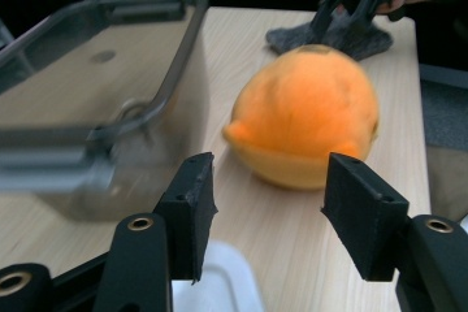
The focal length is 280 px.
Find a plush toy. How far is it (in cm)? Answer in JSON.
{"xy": [303, 117], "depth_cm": 20.5}
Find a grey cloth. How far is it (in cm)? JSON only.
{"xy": [363, 46], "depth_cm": 41.4}
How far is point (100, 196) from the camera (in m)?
0.224
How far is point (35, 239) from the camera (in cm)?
25.7
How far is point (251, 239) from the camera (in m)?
0.241
